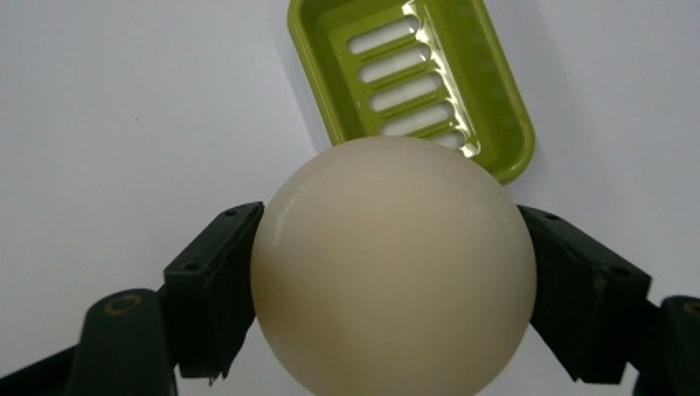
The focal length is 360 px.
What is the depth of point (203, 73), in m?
0.212
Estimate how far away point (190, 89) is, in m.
0.212
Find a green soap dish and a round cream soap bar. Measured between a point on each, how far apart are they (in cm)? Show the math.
Green soap dish: pixel (405, 61), depth ≈ 20.4 cm
Round cream soap bar: pixel (395, 282), depth ≈ 7.5 cm
Difference across the image ≈ 9.8 cm
Depth difference = 20.4 - 7.5 = 12.9 cm
Straight-line distance = √(difference across the image² + depth difference²) = √(9.8² + 12.9²) = 16.2 cm
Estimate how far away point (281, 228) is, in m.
0.078
